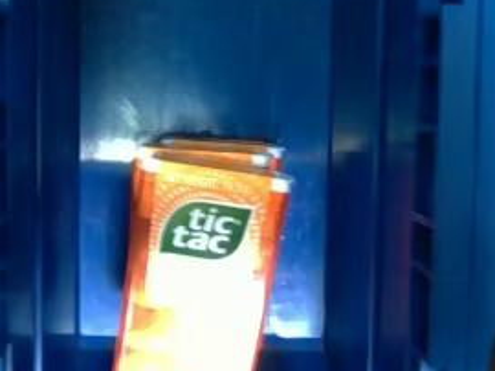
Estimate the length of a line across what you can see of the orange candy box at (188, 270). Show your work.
True size ~ 3.6 cm
Opposite edges: (126, 264), (272, 280)
Apparent size = sqrt((272 - 126)**2 + (280 - 264)**2) = 147 px
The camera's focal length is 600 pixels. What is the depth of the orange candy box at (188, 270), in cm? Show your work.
Depth = focal length * true size / apparent size = 600 * 3.6 / 147 = 14.7 cm
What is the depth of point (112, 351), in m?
0.190
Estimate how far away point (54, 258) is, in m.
0.156
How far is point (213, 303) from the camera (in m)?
0.146
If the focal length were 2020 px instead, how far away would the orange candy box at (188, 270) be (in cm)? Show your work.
Depth = focal length * true size / apparent size = 2020 * 3.6 / 147 = 49.5 cm
